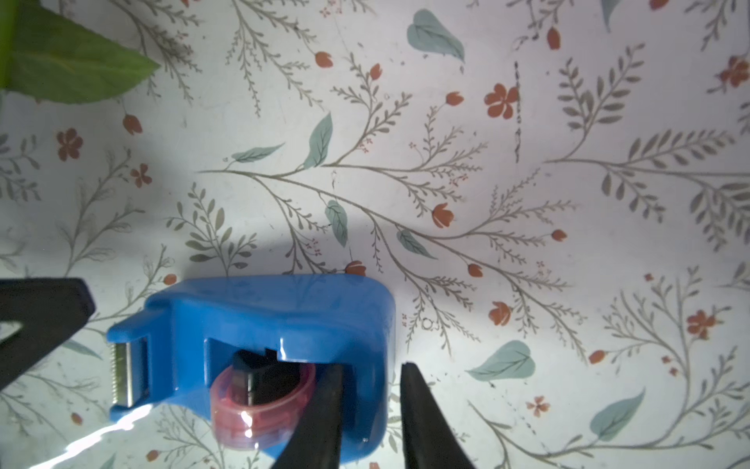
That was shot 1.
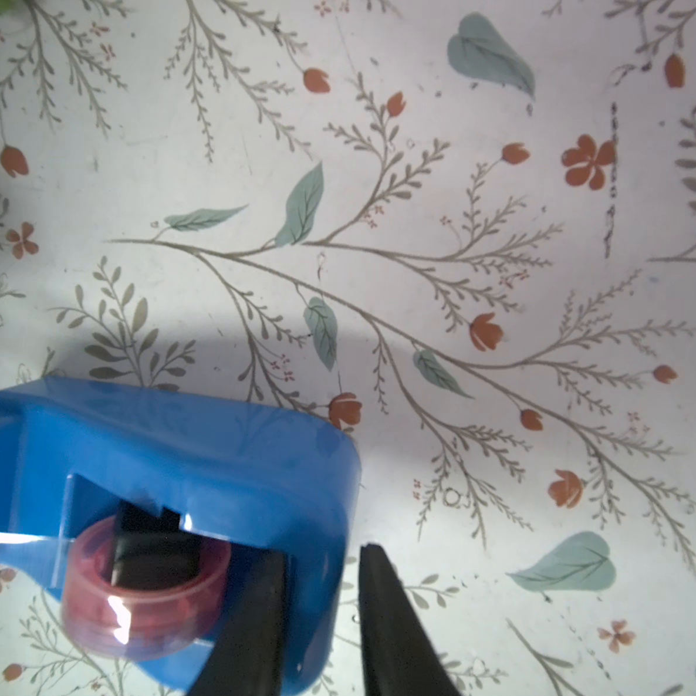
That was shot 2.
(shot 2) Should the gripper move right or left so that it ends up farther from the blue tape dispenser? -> right
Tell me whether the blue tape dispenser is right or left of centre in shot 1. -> left
